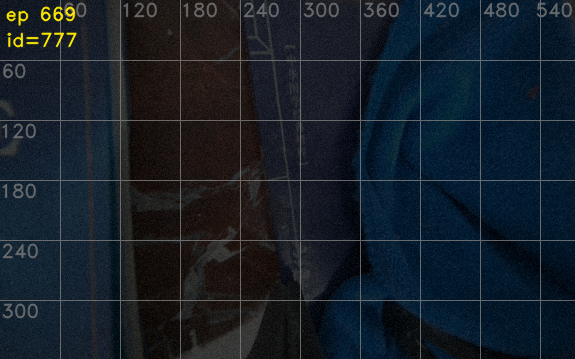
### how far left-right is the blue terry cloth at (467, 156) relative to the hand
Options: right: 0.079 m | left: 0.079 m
right: 0.079 m

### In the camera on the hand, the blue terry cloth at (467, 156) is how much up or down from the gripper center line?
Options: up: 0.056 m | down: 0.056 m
up: 0.056 m

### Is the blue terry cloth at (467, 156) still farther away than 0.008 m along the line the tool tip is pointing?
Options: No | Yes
Yes

